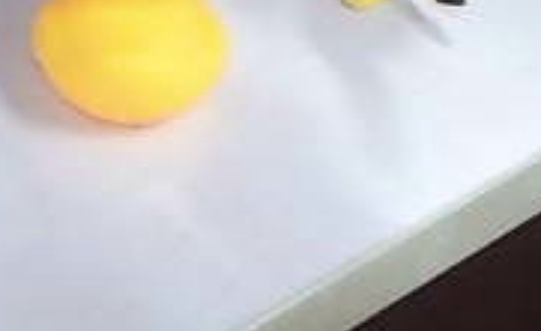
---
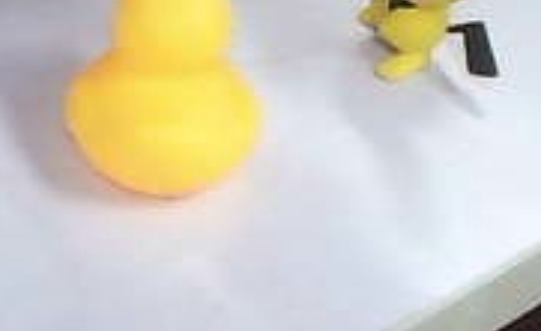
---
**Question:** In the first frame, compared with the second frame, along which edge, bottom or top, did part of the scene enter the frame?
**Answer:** bottom

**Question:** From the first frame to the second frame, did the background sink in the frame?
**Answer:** yes

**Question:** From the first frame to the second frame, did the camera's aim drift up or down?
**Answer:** up

